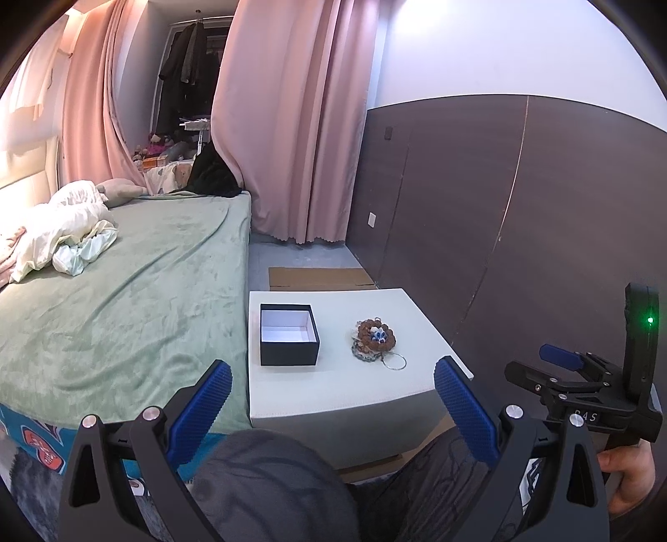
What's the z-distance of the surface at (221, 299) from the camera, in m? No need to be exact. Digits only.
0.60

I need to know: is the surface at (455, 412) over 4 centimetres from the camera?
yes

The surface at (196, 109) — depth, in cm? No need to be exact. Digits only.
169

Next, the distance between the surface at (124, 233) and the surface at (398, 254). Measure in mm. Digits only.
1446

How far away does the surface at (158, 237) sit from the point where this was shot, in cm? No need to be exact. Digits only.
87

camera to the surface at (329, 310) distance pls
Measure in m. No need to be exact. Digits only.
0.63

